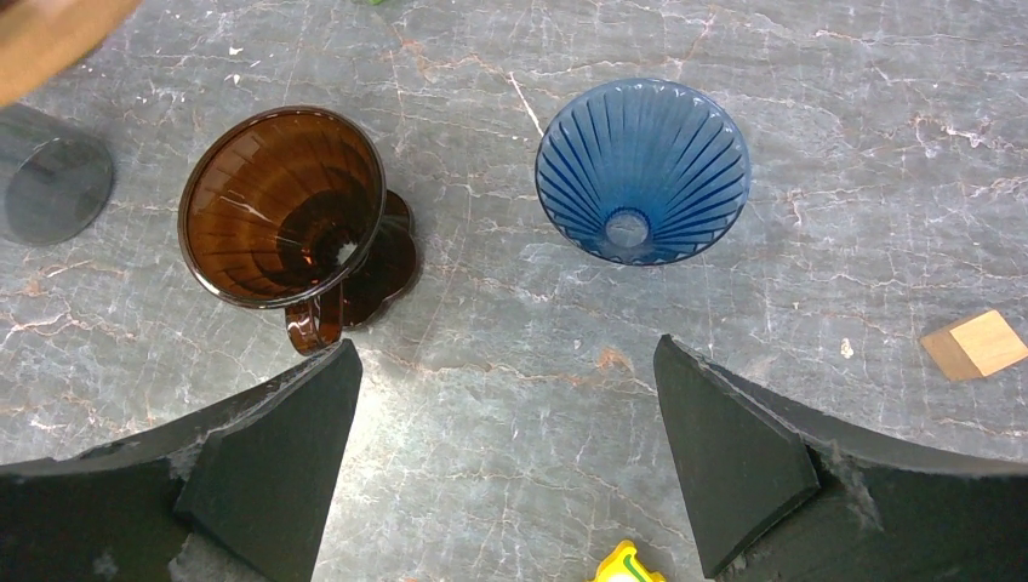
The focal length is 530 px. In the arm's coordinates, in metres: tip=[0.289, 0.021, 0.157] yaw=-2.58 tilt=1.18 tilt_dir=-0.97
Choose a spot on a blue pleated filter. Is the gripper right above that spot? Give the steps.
Blue pleated filter: pixel (644, 157)
Spot straight below the gripper: (538, 399)
Gap right in the image ≈ 0.060 m
Gap up in the image ≈ 0.120 m
Image right, in the arm's axes = (cos(yaw), sin(yaw)) = (cos(-2.58), sin(-2.58)) = (-0.846, -0.533)
Image up, in the arm's axes = (-sin(yaw), cos(yaw)) = (0.533, -0.846)
Move = gap right * image right + gap up * image up = 0.060 * (-0.846, -0.533) + 0.120 * (0.533, -0.846) = (0.013, -0.134) m
Goal = tip + move = (0.289, 0.021) + (0.013, -0.134) = (0.302, -0.113) m
Distance to move = sqrt(0.013^2 + (-0.134)^2) = 0.135 m
Lined up (within 0.02 m)? 0.135 >= 0.02, so no
